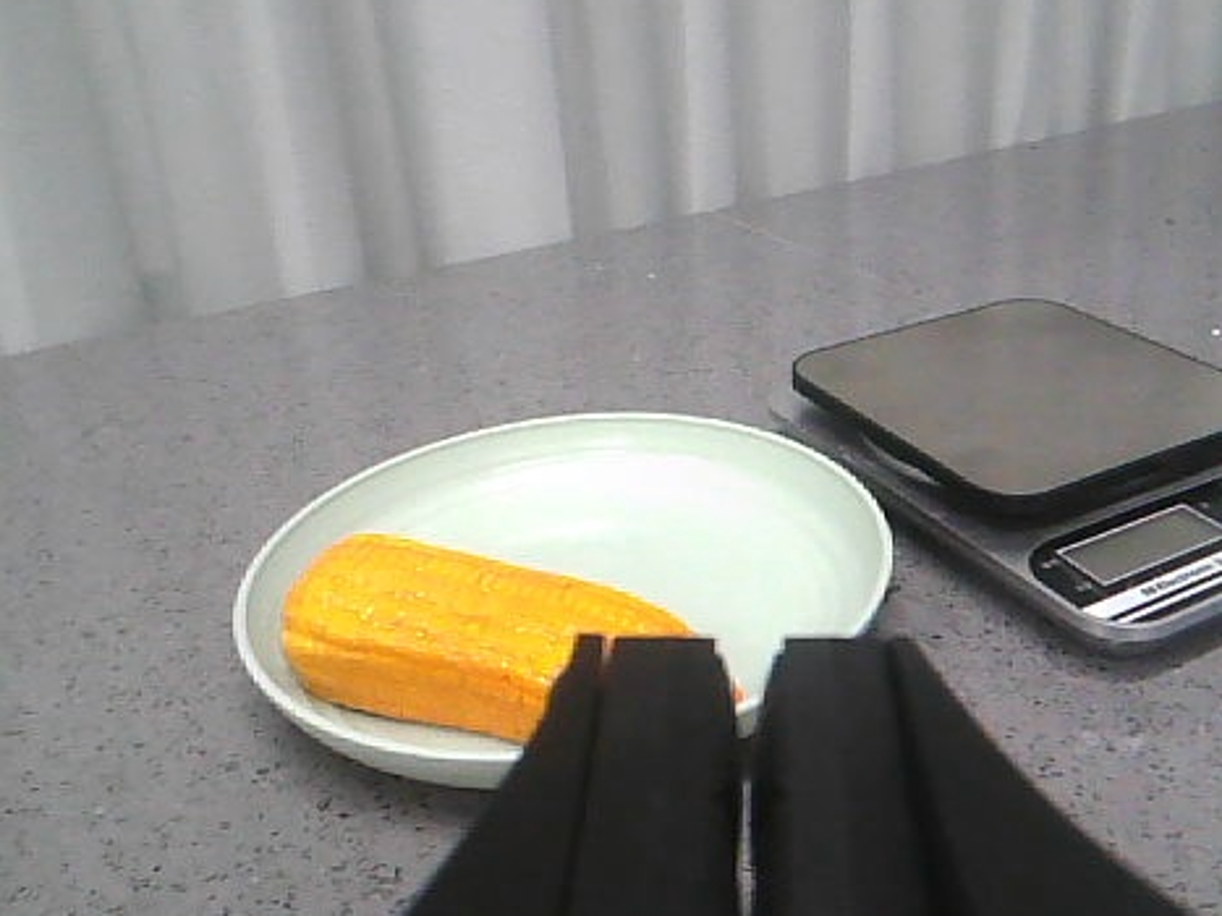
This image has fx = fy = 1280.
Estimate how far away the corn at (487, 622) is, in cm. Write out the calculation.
True size ≈ 4.7 cm
Edges: (463, 726), (502, 560)
Size in pixels = √((502 - 463)² + (726 - 560)²) = 171 px
Distance = focal length · true size / size in pixels = 1280 · 4.7 / 171 = 35.2 cm
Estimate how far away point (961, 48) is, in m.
0.95
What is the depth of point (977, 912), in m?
0.07
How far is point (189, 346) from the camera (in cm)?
67.0
